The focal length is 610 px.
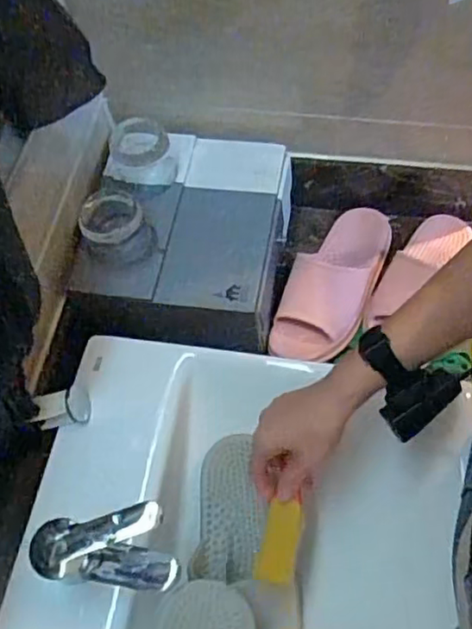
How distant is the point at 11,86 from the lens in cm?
54.1

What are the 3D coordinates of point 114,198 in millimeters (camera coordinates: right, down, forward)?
(-139, -134, 723)

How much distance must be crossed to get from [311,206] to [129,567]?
1.771 ft

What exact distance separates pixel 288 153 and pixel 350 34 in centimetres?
17.7

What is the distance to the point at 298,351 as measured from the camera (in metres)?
0.763

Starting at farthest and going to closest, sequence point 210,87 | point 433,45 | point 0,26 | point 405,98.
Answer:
point 210,87 > point 405,98 > point 433,45 > point 0,26

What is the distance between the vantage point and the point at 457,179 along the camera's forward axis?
0.774m

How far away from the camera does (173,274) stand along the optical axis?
2.320ft

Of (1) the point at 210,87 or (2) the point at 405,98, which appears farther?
(1) the point at 210,87

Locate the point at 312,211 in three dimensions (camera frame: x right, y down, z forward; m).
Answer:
(0.112, -0.148, 0.868)

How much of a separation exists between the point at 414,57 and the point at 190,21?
0.813 feet

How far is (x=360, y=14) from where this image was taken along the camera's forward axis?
0.628 metres

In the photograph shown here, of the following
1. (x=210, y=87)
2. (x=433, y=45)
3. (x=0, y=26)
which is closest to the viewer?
(x=0, y=26)

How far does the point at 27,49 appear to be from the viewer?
1.716 feet

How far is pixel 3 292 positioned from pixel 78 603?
0.301 metres

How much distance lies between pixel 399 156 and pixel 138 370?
421mm

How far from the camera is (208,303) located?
692 mm

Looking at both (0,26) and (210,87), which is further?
(210,87)

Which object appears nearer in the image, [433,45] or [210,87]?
[433,45]

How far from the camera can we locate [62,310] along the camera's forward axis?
71.1 cm

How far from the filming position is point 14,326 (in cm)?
55.8

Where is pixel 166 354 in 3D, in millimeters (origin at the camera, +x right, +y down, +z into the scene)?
(-74, 43, 671)

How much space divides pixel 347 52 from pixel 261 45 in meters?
0.099
